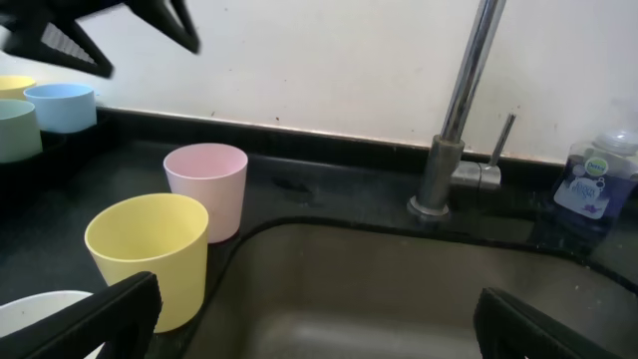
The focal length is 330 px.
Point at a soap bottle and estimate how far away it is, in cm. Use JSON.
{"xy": [596, 182], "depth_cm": 39.9}
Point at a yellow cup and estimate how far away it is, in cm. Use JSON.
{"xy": [145, 235], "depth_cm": 25.7}
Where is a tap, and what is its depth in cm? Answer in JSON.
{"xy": [451, 171], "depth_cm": 38.8}
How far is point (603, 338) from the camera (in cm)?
34.7
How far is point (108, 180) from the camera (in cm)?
41.3
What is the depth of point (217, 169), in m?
0.34
